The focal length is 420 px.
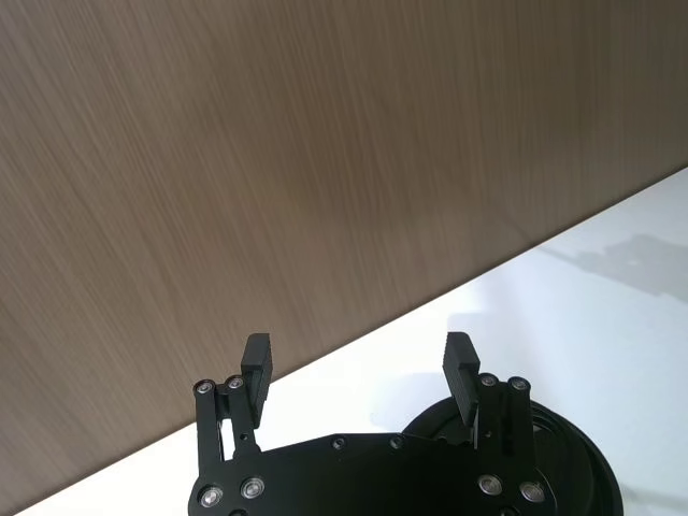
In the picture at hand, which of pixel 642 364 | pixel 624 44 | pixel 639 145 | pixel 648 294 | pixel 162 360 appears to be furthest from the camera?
pixel 639 145

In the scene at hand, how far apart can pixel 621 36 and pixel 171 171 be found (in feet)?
1.656

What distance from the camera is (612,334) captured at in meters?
0.352

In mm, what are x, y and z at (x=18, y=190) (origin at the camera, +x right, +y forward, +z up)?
(-219, 283, 47)

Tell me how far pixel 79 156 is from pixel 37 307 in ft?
0.382

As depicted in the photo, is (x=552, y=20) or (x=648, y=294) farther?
(x=552, y=20)

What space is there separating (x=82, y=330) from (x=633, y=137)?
646mm

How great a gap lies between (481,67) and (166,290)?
0.356 m

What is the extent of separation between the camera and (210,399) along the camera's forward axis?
155mm

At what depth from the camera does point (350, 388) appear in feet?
1.242

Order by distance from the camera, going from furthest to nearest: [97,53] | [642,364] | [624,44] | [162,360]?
[624,44]
[162,360]
[642,364]
[97,53]

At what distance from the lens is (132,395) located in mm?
360

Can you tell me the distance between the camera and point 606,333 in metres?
0.355

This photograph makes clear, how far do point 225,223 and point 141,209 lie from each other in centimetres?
6.4

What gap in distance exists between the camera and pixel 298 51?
333mm

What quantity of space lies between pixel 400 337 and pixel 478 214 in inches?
6.37

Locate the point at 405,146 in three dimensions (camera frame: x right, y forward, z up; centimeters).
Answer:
(5.9, 40.0, 10.7)

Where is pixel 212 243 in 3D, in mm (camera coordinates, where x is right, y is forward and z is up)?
(-108, 350, 14)

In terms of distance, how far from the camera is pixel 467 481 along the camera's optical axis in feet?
0.382

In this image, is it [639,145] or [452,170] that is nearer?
[452,170]

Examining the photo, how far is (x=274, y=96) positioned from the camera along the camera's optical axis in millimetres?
336

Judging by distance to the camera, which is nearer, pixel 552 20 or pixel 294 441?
pixel 294 441

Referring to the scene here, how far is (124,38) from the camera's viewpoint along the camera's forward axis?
283 mm
